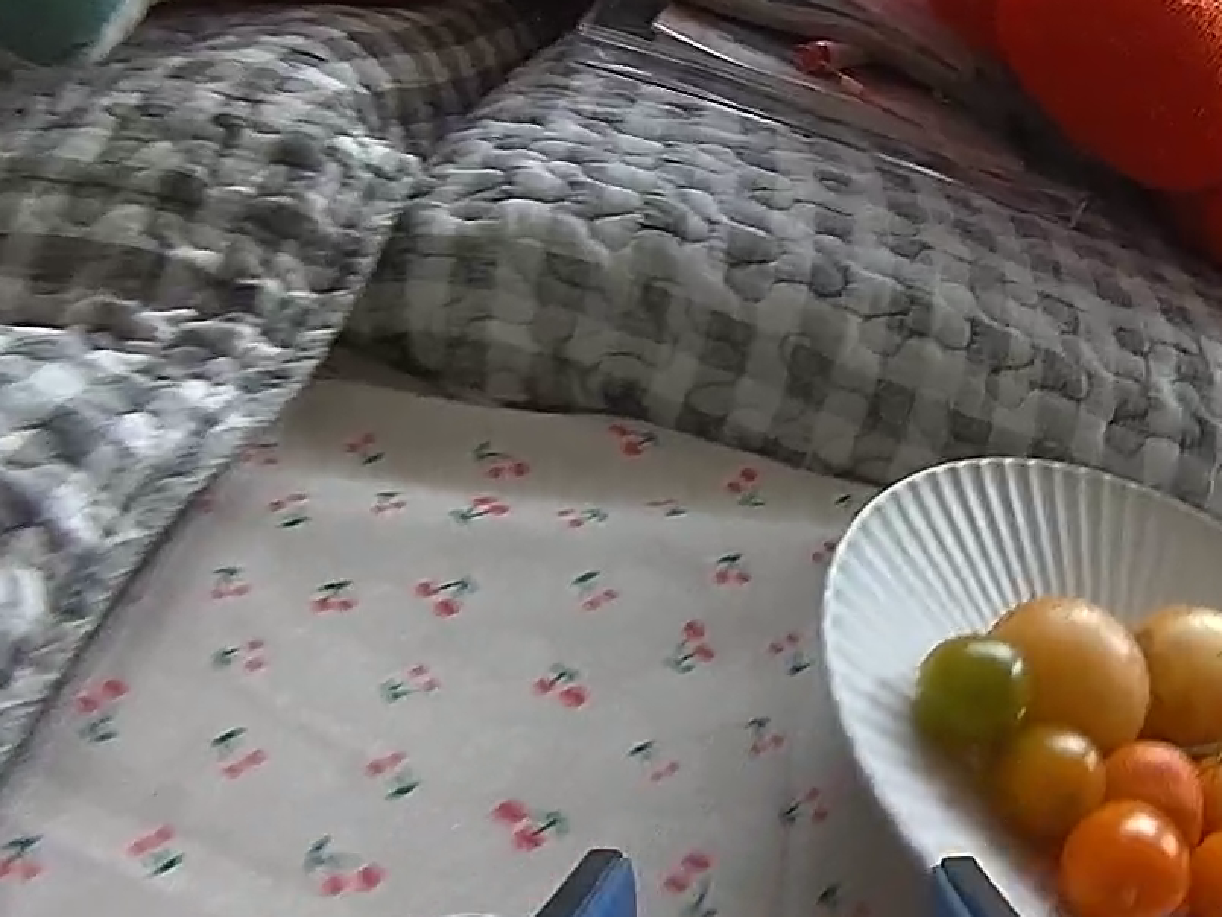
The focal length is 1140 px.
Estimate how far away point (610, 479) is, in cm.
36.1
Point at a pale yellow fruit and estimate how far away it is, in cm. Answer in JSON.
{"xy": [1207, 668], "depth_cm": 31.2}
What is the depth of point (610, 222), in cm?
36.2
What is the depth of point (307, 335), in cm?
31.6
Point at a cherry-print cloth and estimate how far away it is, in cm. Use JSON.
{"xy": [438, 647], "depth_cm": 29.3}
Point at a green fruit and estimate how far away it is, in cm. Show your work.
Pixel: (970, 682)
Opposite edges: (917, 686), (1027, 698)
Size in pixels = √((1027 - 917)² + (698 - 686)²) = 111 px
Physical size ≈ 2.8 cm
Depth = focal length · physical size / size in pixels = 1140 · 2.8 / 111 = 28.8 cm
